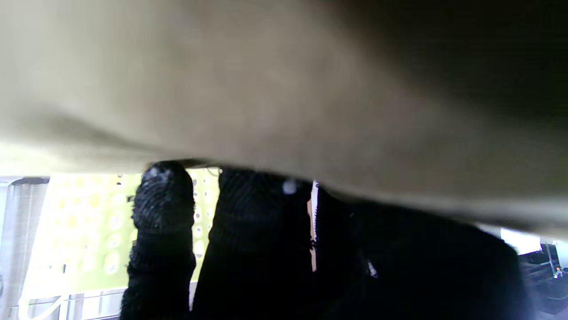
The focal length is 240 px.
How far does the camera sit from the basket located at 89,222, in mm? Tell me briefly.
The basket located at 89,222 appears at a camera distance of 218mm.
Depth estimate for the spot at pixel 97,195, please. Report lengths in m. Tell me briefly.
In this image, the depth of the spot at pixel 97,195 is roughly 0.223m.
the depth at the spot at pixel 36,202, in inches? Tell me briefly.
From where the picture was taken, the spot at pixel 36,202 is about 15.8in away.
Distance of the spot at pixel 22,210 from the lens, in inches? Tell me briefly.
The range from the camera to the spot at pixel 22,210 is 15.4in.
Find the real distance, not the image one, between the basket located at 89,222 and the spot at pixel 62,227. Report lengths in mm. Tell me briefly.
The distance separating the basket located at 89,222 and the spot at pixel 62,227 is roughly 26mm.
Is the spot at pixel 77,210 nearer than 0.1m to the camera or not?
No
